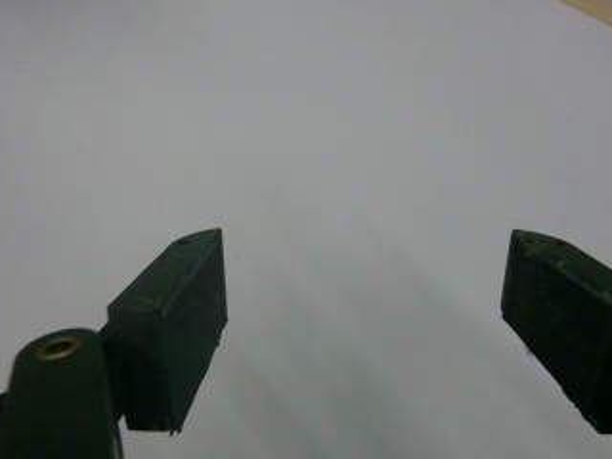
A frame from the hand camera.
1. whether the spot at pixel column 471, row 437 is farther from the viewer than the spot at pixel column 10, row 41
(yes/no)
no
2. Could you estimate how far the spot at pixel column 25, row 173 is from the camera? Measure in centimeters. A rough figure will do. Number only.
23
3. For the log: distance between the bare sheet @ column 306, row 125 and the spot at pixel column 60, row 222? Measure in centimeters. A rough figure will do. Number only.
15
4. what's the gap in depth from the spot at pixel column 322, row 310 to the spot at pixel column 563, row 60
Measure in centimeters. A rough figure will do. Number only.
11
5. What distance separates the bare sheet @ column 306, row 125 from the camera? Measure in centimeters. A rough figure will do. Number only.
26
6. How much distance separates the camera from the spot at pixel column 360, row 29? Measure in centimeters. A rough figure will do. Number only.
31
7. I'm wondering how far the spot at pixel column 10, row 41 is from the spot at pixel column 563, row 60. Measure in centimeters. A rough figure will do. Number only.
39
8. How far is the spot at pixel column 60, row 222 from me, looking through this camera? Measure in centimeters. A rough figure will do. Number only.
22
